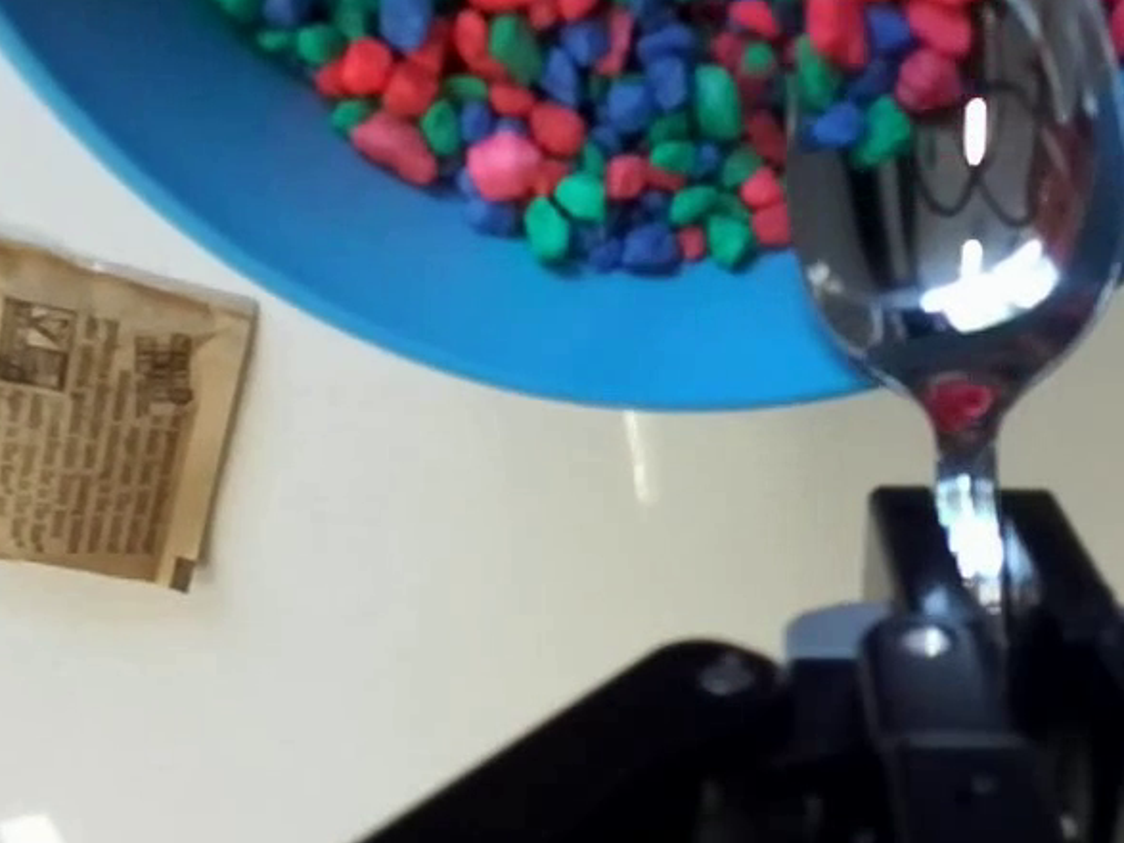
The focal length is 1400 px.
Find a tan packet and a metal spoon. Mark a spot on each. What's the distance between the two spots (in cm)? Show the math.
Tan packet: at (69, 363), depth ≈ 22.5 cm
Metal spoon: at (964, 242), depth ≈ 16.6 cm
Difference across the image ≈ 13.3 cm
Depth difference = 22.5 − 16.6 = 5.9 cm
Distance = √(difference across the image² + depth difference²) = √(13.3² + 5.9²) = 14.5 cm
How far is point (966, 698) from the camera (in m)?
0.12
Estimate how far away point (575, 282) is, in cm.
18.1
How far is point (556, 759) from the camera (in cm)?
10.8
